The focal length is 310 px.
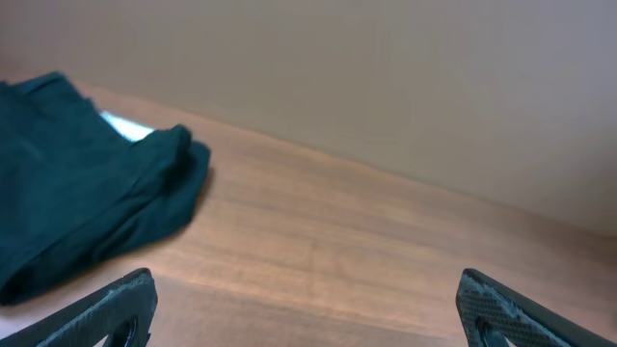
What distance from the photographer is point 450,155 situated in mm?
645

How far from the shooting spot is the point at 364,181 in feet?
1.910

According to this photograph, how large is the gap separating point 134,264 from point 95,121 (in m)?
0.215

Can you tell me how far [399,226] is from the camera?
0.488 metres

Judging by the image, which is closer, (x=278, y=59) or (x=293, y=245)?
(x=293, y=245)

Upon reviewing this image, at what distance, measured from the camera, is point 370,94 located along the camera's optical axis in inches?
22.63

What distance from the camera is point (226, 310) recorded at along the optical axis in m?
0.273

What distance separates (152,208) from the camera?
0.312 m

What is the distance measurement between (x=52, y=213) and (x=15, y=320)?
0.268 ft

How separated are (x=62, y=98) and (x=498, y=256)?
0.672 meters

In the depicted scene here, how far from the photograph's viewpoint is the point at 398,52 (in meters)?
0.537

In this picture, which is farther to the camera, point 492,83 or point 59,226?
point 492,83

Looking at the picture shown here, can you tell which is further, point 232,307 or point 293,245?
point 293,245

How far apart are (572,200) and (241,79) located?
77.6 cm

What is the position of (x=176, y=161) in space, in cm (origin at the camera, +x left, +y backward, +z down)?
(15.4, -36.3, -1.5)

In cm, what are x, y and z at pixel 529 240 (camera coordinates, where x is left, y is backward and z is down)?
(-43.0, -60.5, 12.9)

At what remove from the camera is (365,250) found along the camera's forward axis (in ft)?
1.347
